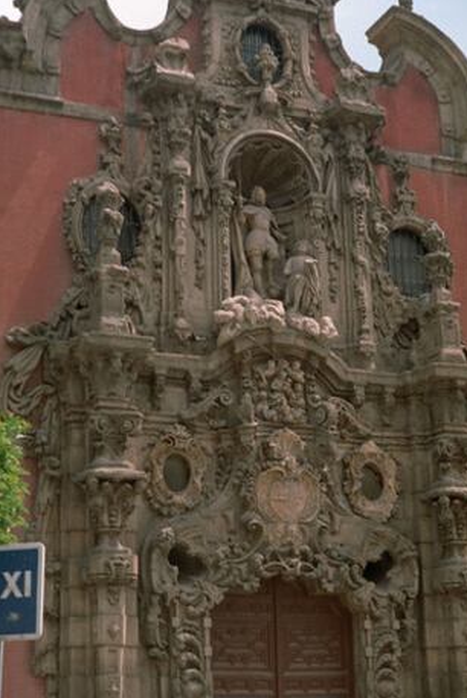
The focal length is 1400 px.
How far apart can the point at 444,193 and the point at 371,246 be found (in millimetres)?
1740

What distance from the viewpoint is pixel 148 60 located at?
19.1 m

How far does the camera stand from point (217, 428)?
704 inches

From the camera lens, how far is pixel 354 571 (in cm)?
1792

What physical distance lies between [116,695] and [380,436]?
5202 mm

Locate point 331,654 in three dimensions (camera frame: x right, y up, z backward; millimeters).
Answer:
(1287, -3989, -18196)

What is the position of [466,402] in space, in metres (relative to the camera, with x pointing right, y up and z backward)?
(3.16, -0.73, -18.97)

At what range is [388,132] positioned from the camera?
20466 millimetres

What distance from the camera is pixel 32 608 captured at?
8441 mm

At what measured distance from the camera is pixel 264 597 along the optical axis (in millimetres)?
18025

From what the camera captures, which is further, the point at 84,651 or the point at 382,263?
the point at 382,263

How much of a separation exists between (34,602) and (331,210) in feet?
38.8

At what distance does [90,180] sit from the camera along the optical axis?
1817 centimetres

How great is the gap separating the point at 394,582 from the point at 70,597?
14.4 ft

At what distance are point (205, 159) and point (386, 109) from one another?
3318 mm

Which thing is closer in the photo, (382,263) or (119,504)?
(119,504)

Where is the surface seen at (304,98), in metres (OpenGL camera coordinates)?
(1.00, 3.54, -19.82)

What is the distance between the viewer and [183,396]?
17.8 meters

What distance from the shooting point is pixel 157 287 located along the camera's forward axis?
59.5 feet

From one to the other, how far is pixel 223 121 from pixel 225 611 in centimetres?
657

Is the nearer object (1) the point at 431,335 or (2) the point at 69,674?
(2) the point at 69,674
